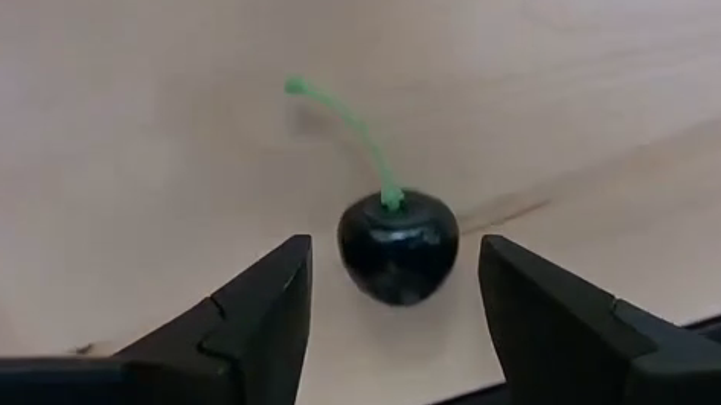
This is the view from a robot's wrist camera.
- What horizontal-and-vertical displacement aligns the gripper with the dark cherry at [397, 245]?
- left: 2 millimeters and up: 5 millimeters
